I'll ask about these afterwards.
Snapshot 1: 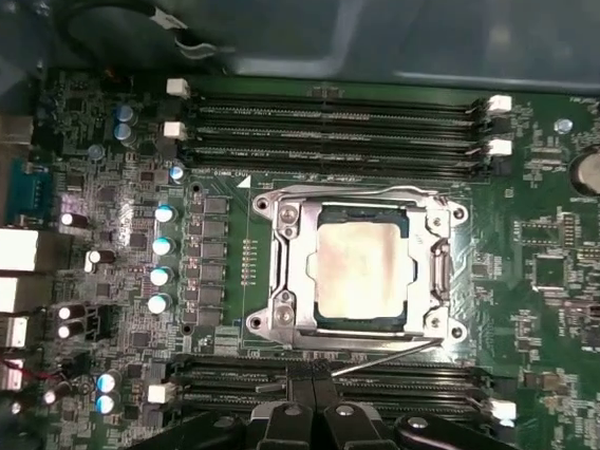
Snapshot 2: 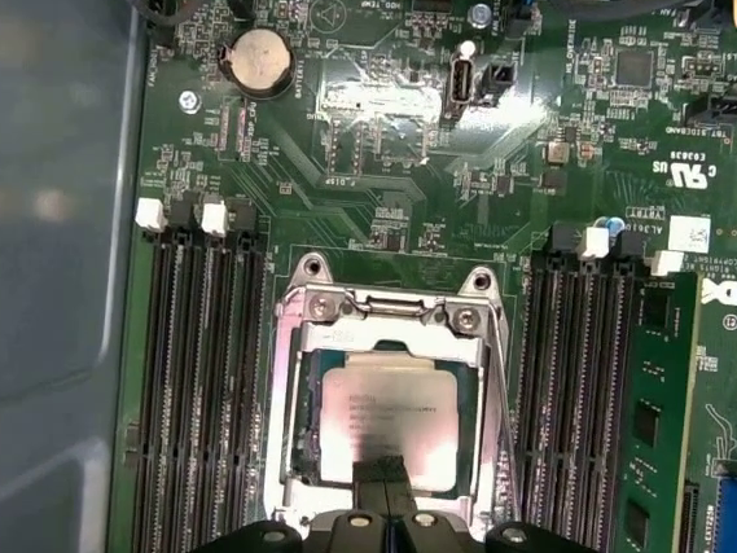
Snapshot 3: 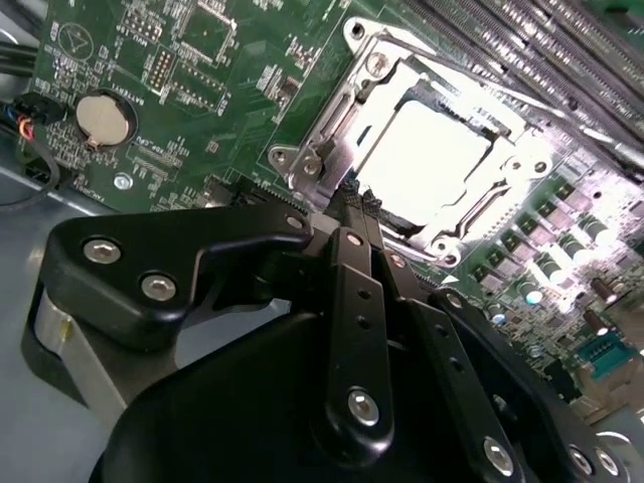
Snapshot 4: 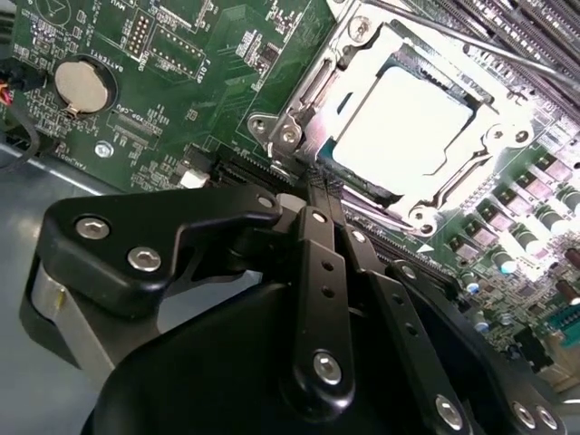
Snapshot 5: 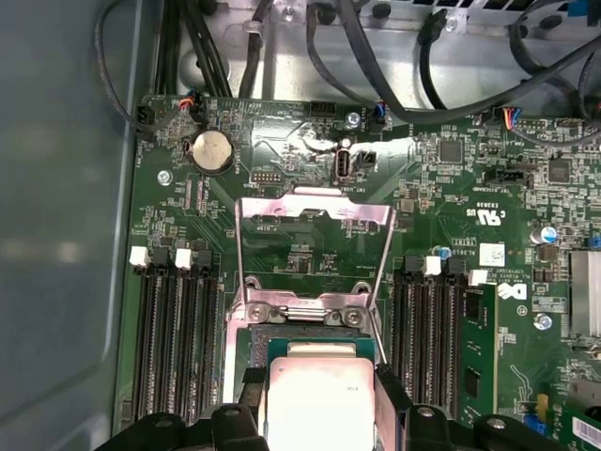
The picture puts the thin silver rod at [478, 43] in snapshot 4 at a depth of 129 millimeters.
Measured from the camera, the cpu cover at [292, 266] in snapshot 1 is 192 millimeters away.
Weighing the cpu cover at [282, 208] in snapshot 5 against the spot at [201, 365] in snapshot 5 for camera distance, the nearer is the cpu cover at [282, 208] in snapshot 5.
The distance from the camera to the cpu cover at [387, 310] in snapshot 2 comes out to 165 millimeters.
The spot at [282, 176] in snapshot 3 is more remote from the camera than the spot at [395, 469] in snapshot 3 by 107 millimeters.
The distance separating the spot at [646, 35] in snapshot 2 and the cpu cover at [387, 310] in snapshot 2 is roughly 124 millimeters.
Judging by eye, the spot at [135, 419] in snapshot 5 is 176 millimeters from the camera.
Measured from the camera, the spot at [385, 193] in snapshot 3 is 166 millimeters away.
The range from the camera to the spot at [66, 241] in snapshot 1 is 190 millimeters.
